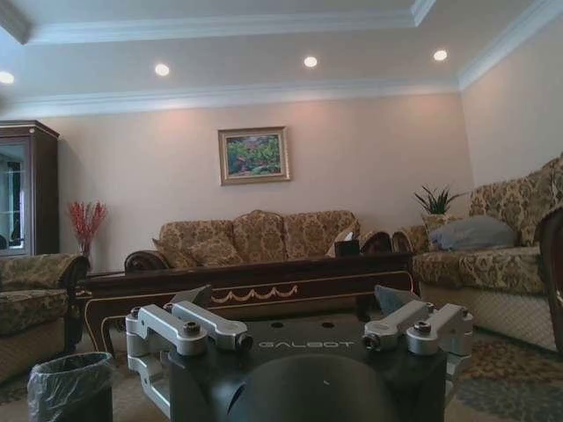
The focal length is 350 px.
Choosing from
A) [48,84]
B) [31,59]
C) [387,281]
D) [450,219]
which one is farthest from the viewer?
[48,84]

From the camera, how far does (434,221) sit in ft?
8.728

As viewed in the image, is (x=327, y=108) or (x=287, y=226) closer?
(x=287, y=226)

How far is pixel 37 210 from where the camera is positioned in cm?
342.7

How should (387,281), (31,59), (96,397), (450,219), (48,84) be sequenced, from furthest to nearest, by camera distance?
(48,84) → (31,59) → (450,219) → (387,281) → (96,397)

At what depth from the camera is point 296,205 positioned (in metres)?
3.965

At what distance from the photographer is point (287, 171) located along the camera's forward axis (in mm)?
3991

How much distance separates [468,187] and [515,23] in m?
1.698

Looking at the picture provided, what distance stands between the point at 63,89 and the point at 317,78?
9.375 ft

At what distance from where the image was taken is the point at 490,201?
264.8cm

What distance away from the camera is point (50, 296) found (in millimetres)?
2004

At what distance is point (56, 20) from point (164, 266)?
228.7cm

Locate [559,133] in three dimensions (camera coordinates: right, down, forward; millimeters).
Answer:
(2430, -694, 2943)

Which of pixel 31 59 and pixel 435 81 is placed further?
pixel 435 81

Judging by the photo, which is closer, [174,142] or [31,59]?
[31,59]

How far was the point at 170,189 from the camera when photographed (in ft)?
12.825

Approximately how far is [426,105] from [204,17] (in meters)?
2.776

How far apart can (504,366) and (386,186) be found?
278.5 centimetres

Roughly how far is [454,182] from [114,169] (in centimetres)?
397.5

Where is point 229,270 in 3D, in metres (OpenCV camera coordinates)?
(-0.246, 0.290, 1.757)

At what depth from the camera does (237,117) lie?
4058mm

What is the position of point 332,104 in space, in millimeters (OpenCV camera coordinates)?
(668, -1319, 4143)

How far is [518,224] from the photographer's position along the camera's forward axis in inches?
91.58
